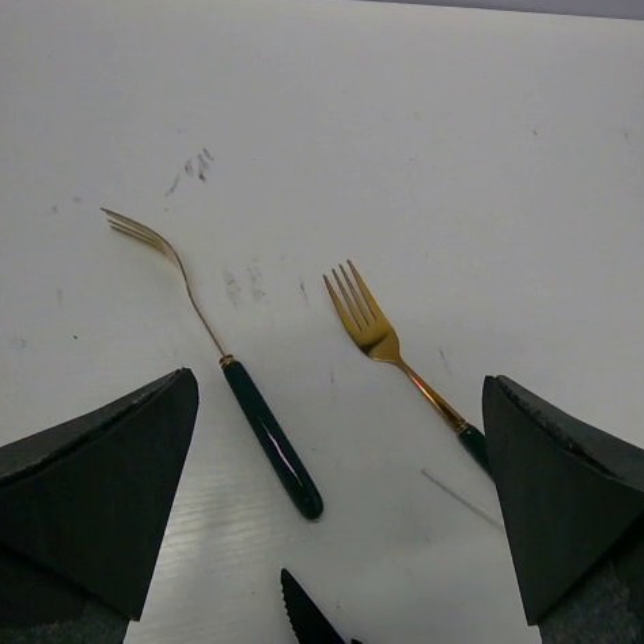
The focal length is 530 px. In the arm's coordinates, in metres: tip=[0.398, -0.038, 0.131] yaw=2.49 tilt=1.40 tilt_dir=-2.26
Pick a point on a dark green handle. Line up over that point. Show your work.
Dark green handle: pixel (292, 473)
Going straight down, the gripper lands at: (303, 477)
Error right in the image ≈ -0.006 m
Error up in the image ≈ 0.002 m
Image right, in the arm's axes = (cos(yaw), sin(yaw)) = (cos(2.49), sin(2.49)) = (-0.795, 0.606)
Image up, in the arm's axes = (-sin(yaw), cos(yaw)) = (-0.606, -0.795)
Move = error right × image right + error up × image up = -0.006 × (-0.795, 0.606) + 0.002 × (-0.606, -0.795) = (0.004, -0.005) m
Target = tip + move = (0.398, -0.038) + (0.004, -0.005) = (0.402, -0.043) m
Distance to move = √(0.004² + (-0.005)²) = 0.006 m
Already lined up (within 0.02 m)? 0.006 < 0.02, so yes
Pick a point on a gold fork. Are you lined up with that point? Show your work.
Gold fork: pixel (370, 330)
Going straight down, the gripper lands at: (303, 477)
Error right in the image ≈ 0.031 m
Error up in the image ≈ 0.080 m
Image right, in the arm's axes = (cos(yaw), sin(yaw)) = (cos(2.49), sin(2.49)) = (-0.795, 0.606)
Image up, in the arm's axes = (-sin(yaw), cos(yaw)) = (-0.606, -0.795)
Move = error right × image right + error up × image up = 0.031 × (-0.795, 0.606) + 0.080 × (-0.606, -0.795) = (-0.073, -0.045) m
Target = tip + move = (0.398, -0.038) + (-0.073, -0.045) = (0.325, -0.083) m
Distance to move = √((-0.073)² + (-0.045)²) = 0.086 m
Lined up (within 0.02 m)? 0.086 ≥ 0.02, so no
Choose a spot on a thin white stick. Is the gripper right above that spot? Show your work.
Thin white stick: pixel (470, 504)
Going straight down, the gripper lands at: (303, 477)
Error right in the image ≈ 0.083 m
Error up in the image ≈ -0.007 m
Image right, in the arm's axes = (cos(yaw), sin(yaw)) = (cos(2.49), sin(2.49)) = (-0.795, 0.606)
Image up, in the arm's axes = (-sin(yaw), cos(yaw)) = (-0.606, -0.795)
Move = error right × image right + error up × image up = 0.083 × (-0.795, 0.606) + (-0.007) × (-0.606, -0.795) = (-0.062, 0.056) m
Target = tip + move = (0.398, -0.038) + (-0.062, 0.056) = (0.336, 0.018) m
Distance to move = √((-0.062)² + 0.056²) = 0.084 m
Lined up (within 0.02 m)? 0.084 ≥ 0.02, so no
